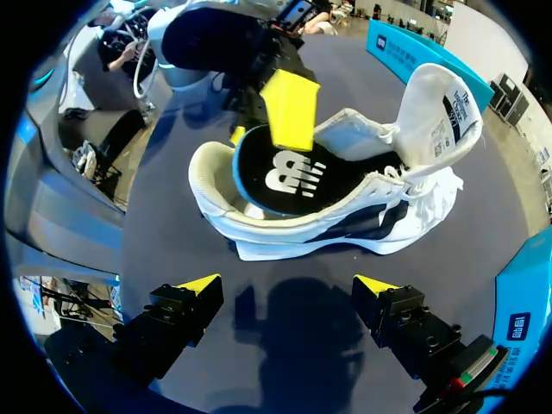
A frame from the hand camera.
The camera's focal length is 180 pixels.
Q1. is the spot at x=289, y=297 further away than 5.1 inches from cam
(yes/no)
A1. Yes

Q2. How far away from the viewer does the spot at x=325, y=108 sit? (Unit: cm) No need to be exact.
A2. 27 centimeters

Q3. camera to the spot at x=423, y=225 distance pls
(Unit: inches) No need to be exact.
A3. 6 inches

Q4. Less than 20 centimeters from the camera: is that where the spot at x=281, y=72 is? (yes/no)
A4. Yes

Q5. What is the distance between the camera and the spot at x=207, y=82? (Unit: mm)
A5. 361 millimeters

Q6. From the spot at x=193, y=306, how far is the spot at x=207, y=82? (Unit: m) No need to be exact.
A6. 0.52 meters

